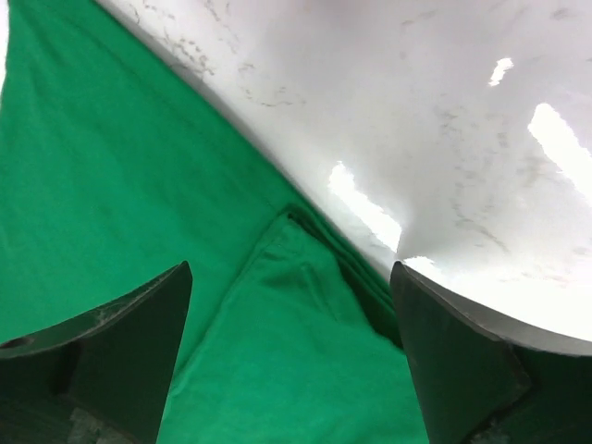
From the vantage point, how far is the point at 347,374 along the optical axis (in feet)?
0.66

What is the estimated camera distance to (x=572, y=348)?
0.07m

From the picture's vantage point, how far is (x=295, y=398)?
0.756 feet

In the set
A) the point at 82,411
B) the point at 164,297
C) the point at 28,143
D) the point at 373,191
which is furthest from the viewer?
the point at 28,143

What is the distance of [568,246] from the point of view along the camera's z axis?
0.419 feet

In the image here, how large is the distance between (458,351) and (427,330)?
20mm

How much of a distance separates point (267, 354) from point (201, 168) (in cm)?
12.0

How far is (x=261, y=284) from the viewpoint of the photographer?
0.19 m

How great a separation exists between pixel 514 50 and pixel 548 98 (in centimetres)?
1.8

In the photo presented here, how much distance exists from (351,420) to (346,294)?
0.327 feet

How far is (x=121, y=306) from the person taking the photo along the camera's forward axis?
99 mm

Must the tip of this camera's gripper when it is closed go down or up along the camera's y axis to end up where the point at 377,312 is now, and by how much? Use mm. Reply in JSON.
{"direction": "down", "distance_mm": 22}

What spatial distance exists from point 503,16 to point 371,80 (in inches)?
1.63

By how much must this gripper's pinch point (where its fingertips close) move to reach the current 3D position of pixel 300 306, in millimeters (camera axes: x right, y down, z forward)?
(5, 23, 39)

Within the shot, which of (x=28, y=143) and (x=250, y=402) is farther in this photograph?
(x=250, y=402)

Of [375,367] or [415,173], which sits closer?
[415,173]

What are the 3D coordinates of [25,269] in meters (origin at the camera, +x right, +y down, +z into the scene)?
(-0.207, 0.036, 0.276)

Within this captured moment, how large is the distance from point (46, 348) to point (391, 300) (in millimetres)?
136

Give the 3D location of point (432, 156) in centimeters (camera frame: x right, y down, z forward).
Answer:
(5.0, -2.4, 12.9)

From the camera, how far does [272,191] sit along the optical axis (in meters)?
0.16

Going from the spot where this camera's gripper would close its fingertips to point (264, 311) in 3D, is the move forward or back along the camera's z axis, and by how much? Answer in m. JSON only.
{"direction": "forward", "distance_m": 0.051}

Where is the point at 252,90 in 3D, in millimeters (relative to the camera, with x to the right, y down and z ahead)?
(-17, -52, 142)

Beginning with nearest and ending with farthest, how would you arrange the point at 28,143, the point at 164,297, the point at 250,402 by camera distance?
the point at 164,297 → the point at 28,143 → the point at 250,402

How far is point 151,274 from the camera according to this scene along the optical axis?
0.726 ft

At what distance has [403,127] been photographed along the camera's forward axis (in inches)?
5.04

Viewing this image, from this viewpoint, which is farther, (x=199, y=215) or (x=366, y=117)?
(x=199, y=215)

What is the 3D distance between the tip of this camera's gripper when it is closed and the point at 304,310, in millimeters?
47
